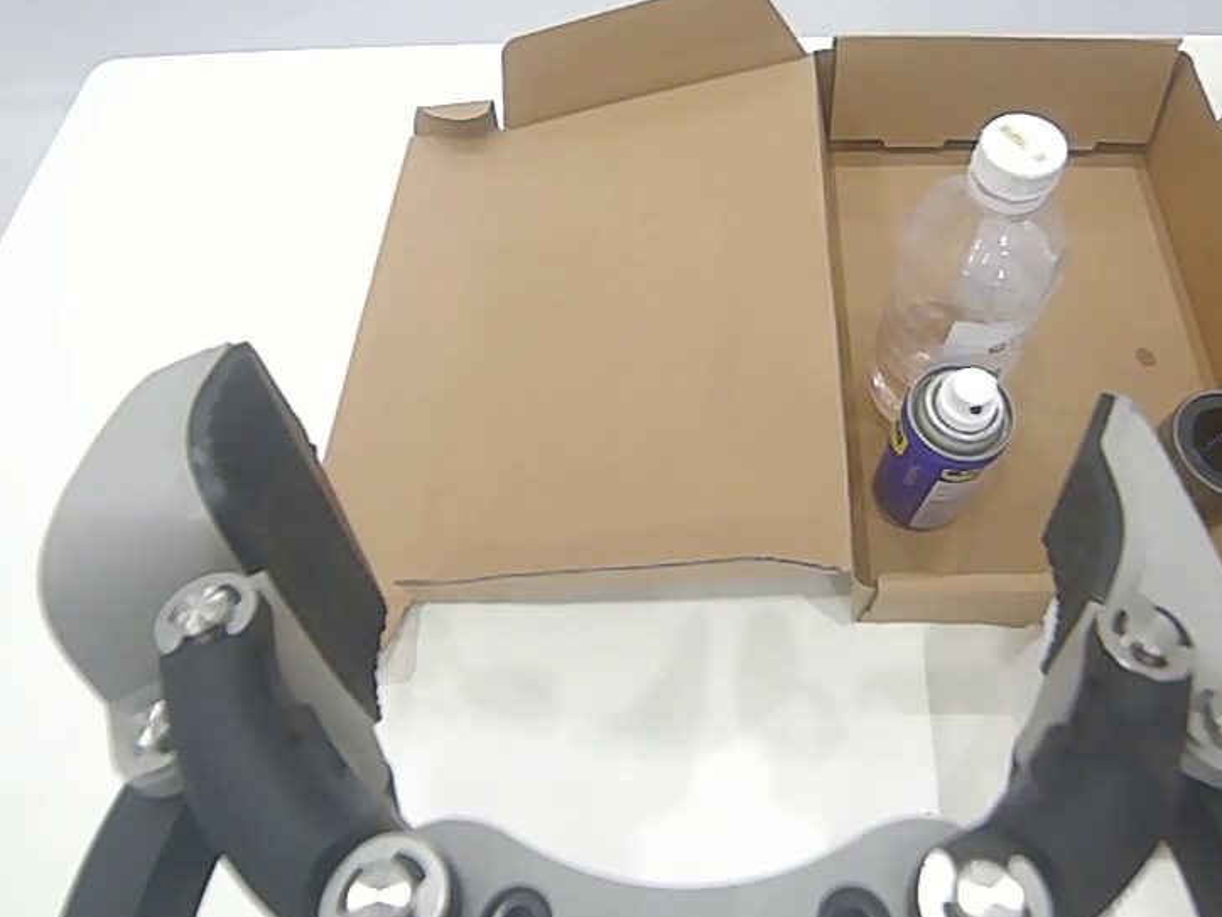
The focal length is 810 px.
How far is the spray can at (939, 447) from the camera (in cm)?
30.9
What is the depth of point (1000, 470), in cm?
41.0
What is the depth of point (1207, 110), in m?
0.440
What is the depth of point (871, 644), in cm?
37.4
